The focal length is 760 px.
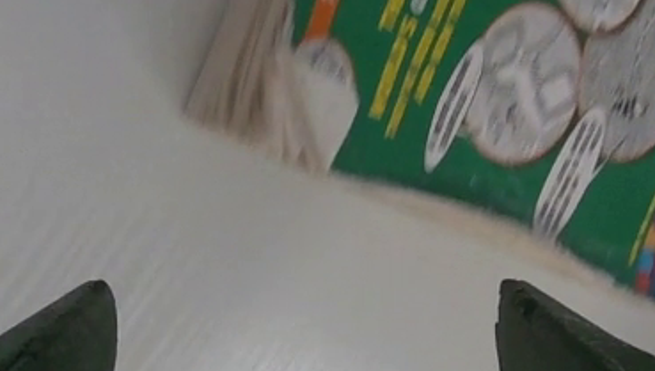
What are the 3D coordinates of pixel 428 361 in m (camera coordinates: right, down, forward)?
(0.035, 0.061, 0.266)

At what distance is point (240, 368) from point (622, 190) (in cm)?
13.3

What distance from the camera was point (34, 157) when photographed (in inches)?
7.05

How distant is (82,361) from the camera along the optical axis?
125mm

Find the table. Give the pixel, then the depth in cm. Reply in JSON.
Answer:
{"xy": [302, 363], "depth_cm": 23.7}

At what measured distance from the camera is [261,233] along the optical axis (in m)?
0.217

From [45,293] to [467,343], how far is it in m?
0.151

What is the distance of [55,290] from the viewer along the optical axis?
0.623ft

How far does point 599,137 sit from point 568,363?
0.143 meters

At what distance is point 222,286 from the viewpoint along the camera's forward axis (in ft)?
0.705

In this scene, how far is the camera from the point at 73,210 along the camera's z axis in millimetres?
187

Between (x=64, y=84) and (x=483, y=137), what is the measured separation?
11.0 centimetres

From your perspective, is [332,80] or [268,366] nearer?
[332,80]

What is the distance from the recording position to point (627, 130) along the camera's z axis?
0.242 metres

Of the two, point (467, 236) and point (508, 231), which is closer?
point (508, 231)

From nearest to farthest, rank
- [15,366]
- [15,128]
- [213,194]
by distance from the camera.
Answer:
[15,366] < [15,128] < [213,194]

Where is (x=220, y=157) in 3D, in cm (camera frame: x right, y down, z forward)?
(-2.9, -0.7, 20.4)

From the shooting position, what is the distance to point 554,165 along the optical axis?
22.7 cm
